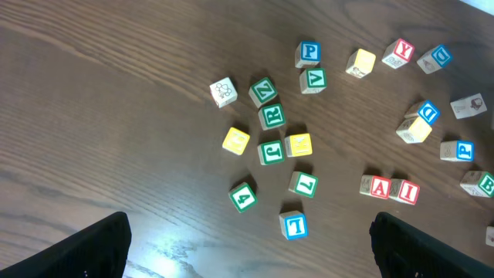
Q: Someone wants to drag the yellow cube located at (x=237, y=138) to the block located at (x=359, y=66). Do they drag it right or left in the picture?
A: Right
Q: Would a 26 cm advance of the gripper leave its fingertips short of the spot where they're even with the block located at (x=359, y=66)?
A: Yes
Q: To drag the yellow cube located at (x=237, y=138) across to the block located at (x=359, y=66), does it go up or down in the image?
A: Up
